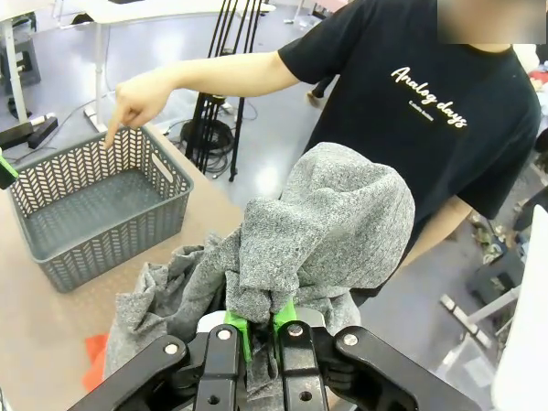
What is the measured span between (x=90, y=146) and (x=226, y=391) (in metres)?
0.631

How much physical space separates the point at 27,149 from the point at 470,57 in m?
2.304

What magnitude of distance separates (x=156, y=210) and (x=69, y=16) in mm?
3956

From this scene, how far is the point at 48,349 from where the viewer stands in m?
0.418

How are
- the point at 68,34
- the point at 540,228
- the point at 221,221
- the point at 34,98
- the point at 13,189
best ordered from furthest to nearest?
the point at 68,34 → the point at 34,98 → the point at 540,228 → the point at 221,221 → the point at 13,189

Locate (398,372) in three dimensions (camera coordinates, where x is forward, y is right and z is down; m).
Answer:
(0.078, 0.034, 0.044)

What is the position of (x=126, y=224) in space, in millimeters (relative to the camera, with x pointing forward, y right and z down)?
(490, -232, 29)

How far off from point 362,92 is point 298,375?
536mm

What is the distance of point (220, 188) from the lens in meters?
1.939

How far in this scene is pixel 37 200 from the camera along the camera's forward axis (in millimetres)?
552

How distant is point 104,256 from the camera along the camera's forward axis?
1.666 feet

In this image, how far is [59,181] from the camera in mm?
571

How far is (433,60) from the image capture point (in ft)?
1.463

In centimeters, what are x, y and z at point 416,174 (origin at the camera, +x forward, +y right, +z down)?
(52.9, 24.1, -5.4)

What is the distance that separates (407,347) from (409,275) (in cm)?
49.0

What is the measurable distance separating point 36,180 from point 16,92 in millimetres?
1726

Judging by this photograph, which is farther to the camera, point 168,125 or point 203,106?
point 168,125

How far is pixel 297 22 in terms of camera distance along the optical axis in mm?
4475

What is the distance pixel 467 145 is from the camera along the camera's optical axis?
460mm

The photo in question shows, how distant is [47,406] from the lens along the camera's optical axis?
35.8 cm

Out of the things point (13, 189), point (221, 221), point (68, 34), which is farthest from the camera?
point (68, 34)

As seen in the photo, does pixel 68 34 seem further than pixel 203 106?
Yes

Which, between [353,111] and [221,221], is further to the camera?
[221,221]
